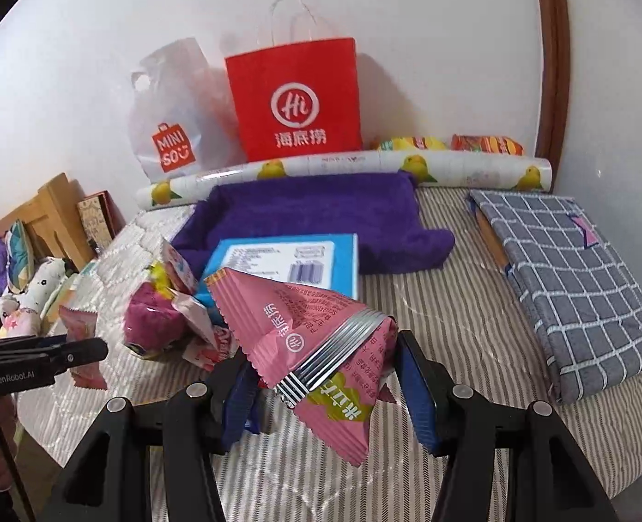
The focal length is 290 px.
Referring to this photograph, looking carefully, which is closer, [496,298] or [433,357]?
[433,357]

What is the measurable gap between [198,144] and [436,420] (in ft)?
1.85

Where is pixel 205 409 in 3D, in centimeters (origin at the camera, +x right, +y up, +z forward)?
(-3.3, -4.2, 6.8)

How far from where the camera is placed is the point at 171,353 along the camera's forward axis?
0.887 ft

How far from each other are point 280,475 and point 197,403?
0.17 m

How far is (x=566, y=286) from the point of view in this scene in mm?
232

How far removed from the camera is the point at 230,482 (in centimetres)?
16.8

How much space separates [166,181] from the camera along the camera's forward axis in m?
0.52

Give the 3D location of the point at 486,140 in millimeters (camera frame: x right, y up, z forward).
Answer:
(360, 265, 505)

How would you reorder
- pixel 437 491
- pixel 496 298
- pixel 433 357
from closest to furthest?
pixel 437 491 < pixel 433 357 < pixel 496 298

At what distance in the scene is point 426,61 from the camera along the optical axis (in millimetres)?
464

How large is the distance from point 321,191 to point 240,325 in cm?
41.2

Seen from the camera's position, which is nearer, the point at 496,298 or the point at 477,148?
the point at 496,298

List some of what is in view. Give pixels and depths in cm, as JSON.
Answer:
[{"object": "red paper bag", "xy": [294, 101], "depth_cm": 44.4}]

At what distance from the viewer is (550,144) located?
48.2cm

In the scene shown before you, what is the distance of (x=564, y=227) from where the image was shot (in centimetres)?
31.2

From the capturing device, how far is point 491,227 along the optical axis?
33.8cm

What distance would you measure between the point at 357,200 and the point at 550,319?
0.34 meters
